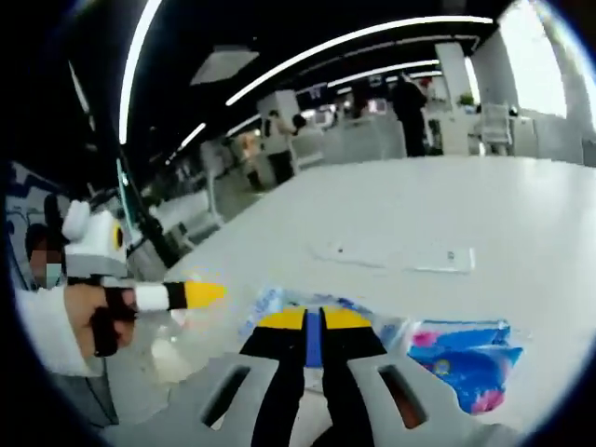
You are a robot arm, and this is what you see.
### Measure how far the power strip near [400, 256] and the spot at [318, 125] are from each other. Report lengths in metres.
3.30

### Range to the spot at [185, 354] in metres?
0.22

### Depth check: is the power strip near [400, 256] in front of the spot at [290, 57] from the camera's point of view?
yes

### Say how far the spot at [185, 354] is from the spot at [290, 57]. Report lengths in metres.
4.33

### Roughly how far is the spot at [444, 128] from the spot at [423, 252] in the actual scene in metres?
2.73

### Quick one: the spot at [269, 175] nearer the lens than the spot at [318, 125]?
no

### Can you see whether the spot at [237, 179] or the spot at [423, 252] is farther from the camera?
spot at [237, 179]

